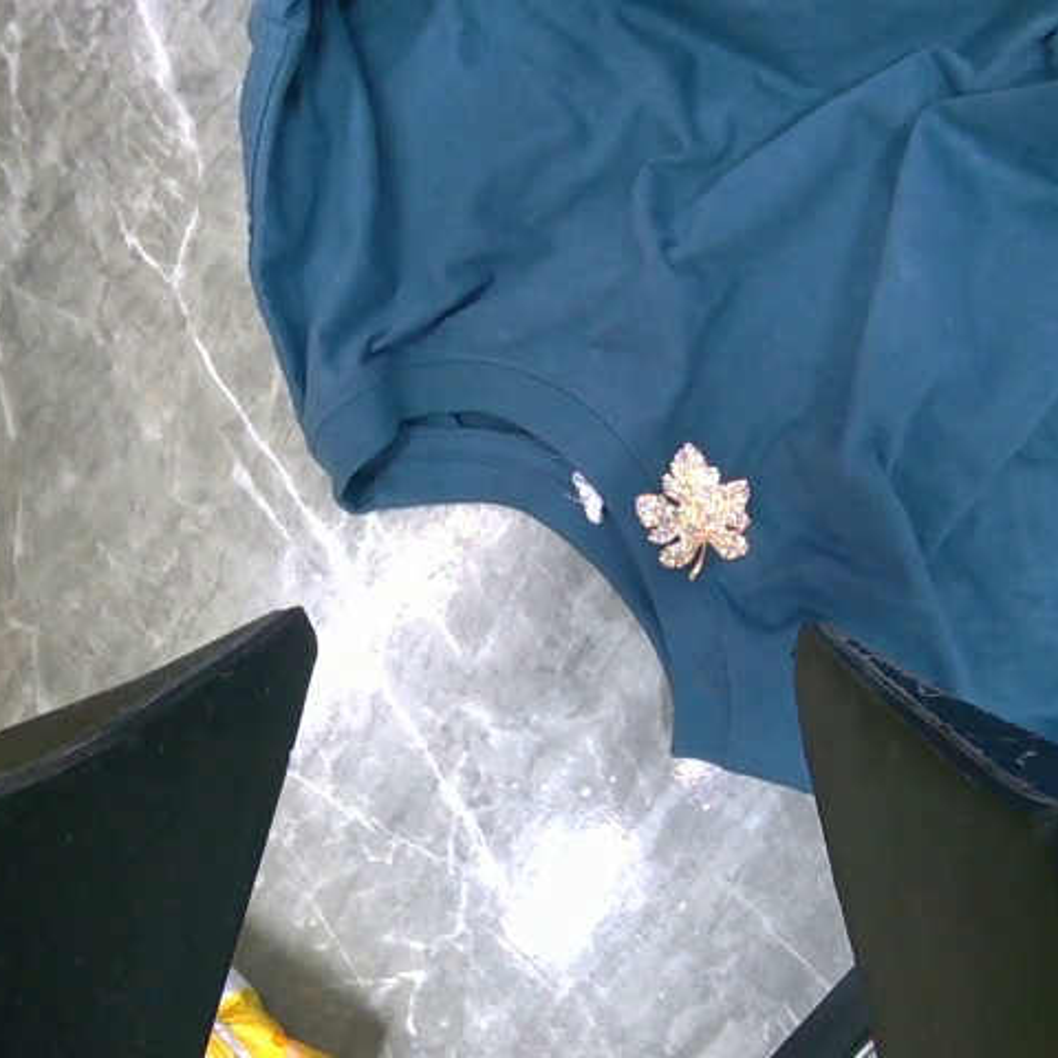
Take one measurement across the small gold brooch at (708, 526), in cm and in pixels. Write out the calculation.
True span ≈ 3.7 cm
Endpoints: (661, 484), (741, 556)
Apparent span = √((741 − 661)² + (556 − 484)²) = 108 px
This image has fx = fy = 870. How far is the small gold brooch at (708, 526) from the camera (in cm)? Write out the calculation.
Depth = focal length × true span ÷ apparent span = 870 × 3.7 ÷ 108 = 29.8 cm
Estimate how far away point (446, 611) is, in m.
0.316
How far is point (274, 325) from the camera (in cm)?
28.9
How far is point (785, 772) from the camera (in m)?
0.290
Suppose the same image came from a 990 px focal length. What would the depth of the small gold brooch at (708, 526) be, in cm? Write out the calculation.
Depth = focal length × true span ÷ apparent span = 990 × 3.7 ÷ 108 = 33.9 cm
